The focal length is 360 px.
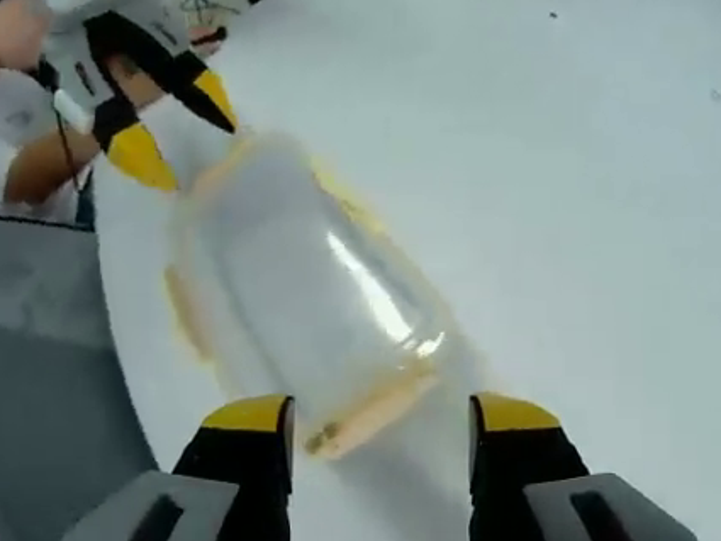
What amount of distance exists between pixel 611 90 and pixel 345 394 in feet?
1.10

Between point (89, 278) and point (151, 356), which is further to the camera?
point (89, 278)

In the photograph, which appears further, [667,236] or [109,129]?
[667,236]

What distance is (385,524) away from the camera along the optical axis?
0.578ft

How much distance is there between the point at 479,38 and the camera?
0.31m

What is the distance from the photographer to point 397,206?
0.26 meters

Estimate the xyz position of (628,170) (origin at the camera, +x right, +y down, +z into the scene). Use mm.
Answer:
(201, -69, 207)

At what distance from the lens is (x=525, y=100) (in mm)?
258

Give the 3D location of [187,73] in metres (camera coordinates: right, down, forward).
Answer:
(-0.119, -0.128, 0.194)

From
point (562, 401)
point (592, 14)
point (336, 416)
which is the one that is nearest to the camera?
point (562, 401)

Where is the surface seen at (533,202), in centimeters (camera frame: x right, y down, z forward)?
(11.9, -4.5, 22.4)

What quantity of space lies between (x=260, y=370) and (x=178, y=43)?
0.23 meters

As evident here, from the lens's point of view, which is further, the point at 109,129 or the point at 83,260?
the point at 83,260

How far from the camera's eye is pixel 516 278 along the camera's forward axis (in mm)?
210

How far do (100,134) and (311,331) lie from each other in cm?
18.2

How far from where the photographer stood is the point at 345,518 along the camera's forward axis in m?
0.18

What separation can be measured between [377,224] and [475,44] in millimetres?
230

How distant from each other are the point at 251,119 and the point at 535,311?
12.99 inches

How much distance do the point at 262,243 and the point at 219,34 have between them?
438 mm

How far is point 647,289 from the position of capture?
0.579ft

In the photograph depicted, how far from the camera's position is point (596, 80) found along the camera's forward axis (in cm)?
24.4

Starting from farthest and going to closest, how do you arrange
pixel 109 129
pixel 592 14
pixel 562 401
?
1. pixel 592 14
2. pixel 562 401
3. pixel 109 129

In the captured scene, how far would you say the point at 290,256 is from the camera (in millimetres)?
266
